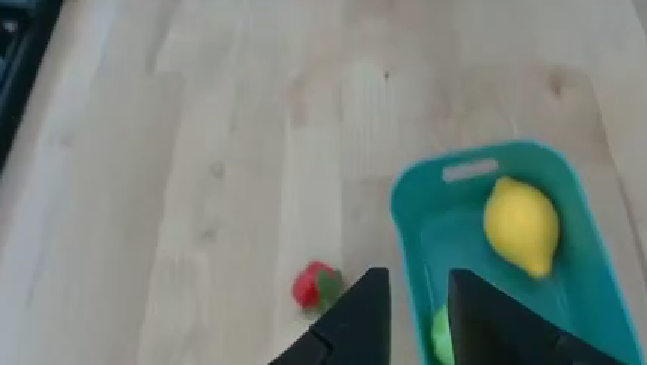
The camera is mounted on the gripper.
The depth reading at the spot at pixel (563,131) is 0.33m.
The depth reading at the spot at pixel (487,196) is 0.30m.
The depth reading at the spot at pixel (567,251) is 0.27m.
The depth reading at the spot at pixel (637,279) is 0.27m.
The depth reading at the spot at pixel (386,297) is 0.09m.
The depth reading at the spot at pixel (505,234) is 0.27m.
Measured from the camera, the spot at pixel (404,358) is 0.29m away.
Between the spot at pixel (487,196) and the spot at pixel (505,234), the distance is 0.04m.
